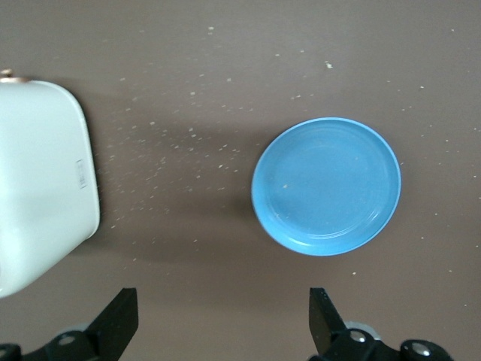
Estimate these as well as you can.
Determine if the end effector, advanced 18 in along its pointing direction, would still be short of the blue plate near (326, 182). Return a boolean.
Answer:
false
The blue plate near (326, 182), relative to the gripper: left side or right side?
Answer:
right
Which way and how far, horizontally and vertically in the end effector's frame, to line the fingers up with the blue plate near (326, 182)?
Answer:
5.0 in right, 1.7 in up
